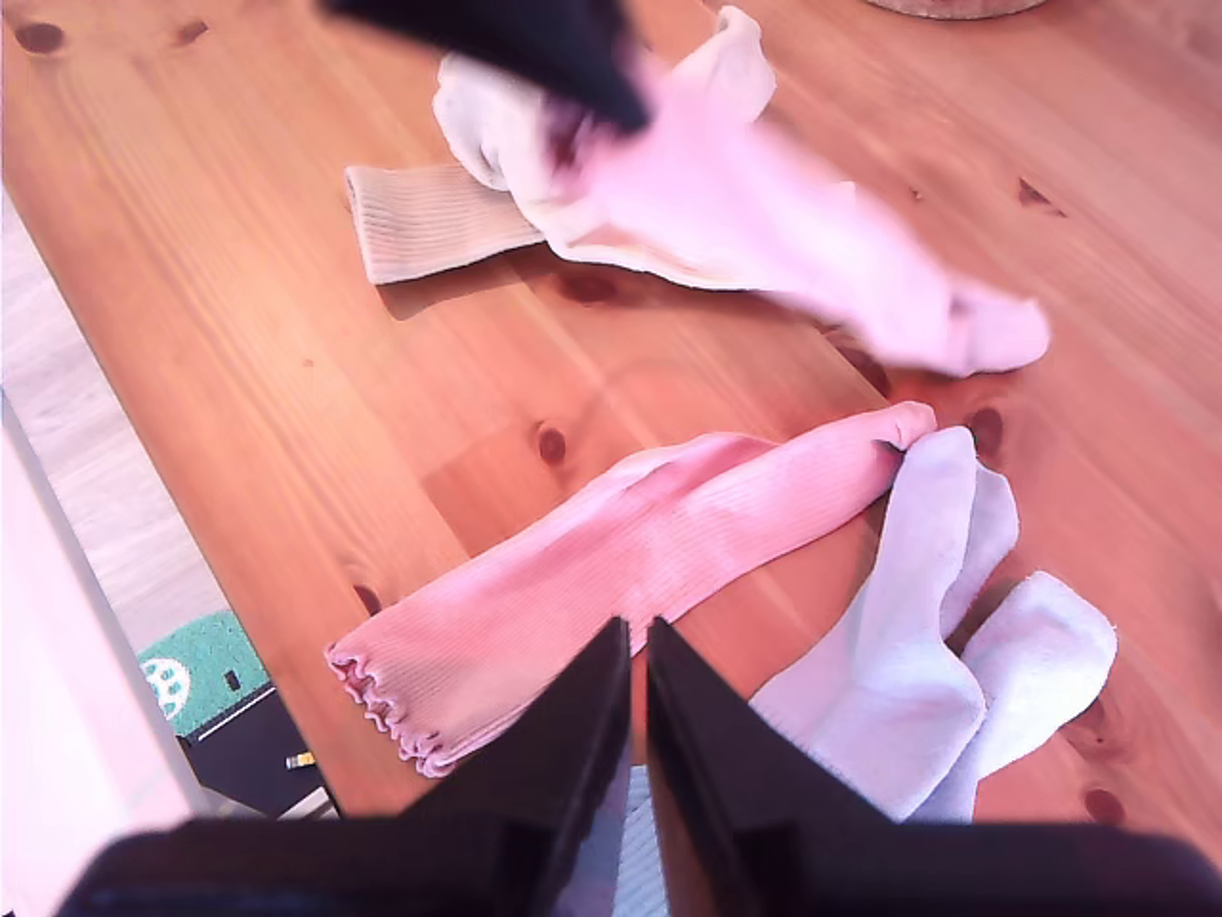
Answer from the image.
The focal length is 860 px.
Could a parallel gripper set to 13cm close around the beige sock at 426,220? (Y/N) Y.
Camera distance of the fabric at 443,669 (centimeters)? I'd say 32.1cm.
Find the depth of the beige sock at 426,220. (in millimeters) 406mm from the camera.
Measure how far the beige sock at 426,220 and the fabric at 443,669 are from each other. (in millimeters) approx 210mm
